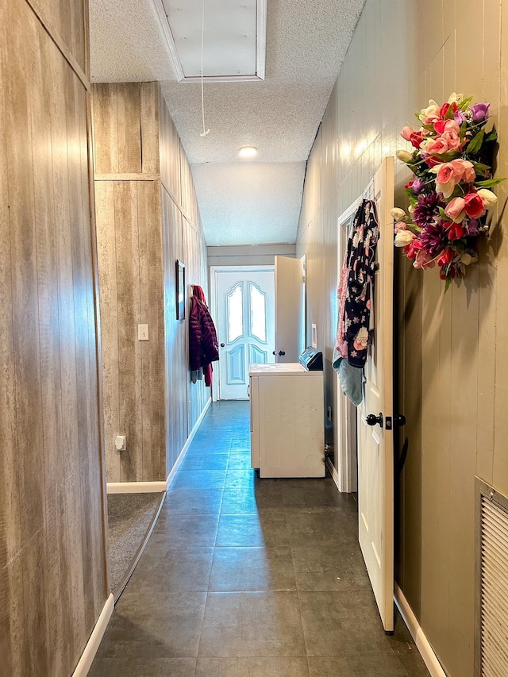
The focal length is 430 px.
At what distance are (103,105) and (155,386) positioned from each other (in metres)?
1.98

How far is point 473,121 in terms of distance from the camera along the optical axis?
3.35ft

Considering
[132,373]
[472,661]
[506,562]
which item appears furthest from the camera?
[132,373]

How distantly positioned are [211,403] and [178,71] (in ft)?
14.1

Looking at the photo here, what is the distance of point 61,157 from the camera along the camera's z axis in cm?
139

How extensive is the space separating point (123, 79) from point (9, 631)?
3099 mm

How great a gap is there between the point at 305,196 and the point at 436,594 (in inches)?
165

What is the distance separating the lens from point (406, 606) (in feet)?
5.66

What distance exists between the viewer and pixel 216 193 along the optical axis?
16.6 ft

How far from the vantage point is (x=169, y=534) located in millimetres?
2471

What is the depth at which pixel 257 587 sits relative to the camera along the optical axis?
77.6 inches

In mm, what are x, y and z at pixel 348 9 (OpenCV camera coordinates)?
(488, -1710, 2221)

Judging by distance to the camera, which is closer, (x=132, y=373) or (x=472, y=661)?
(x=472, y=661)

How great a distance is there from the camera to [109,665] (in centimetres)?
155

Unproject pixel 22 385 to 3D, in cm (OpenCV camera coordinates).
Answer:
(-61, 12, 112)

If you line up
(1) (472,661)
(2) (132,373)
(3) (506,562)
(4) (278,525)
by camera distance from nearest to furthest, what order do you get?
1. (3) (506,562)
2. (1) (472,661)
3. (4) (278,525)
4. (2) (132,373)

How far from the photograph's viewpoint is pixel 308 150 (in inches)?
168

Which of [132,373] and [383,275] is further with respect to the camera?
[132,373]

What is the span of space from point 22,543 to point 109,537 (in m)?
1.51

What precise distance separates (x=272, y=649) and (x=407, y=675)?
48 cm

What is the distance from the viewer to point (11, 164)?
108 centimetres

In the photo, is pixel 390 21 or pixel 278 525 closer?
pixel 390 21

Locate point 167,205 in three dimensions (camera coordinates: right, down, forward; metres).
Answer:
(-0.66, -1.02, 3.29)
